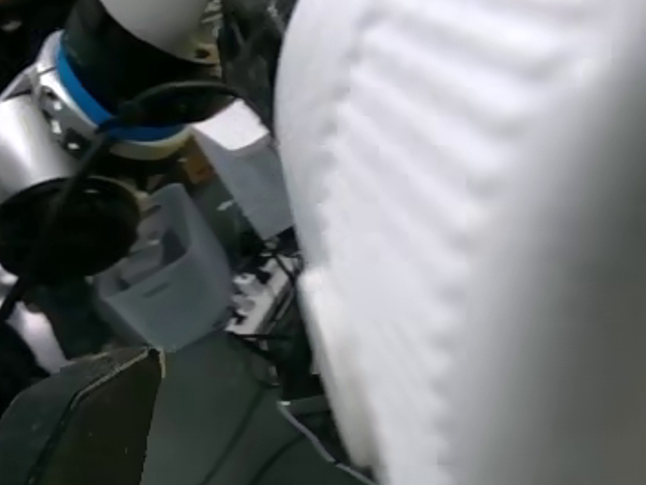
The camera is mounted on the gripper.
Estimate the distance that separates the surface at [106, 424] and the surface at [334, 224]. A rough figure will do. about 4 centimetres
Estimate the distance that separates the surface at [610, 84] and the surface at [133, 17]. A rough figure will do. about 23 centimetres
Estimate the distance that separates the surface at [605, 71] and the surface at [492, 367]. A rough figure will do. about 3 centimetres
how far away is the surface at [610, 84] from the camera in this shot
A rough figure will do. about 6 centimetres
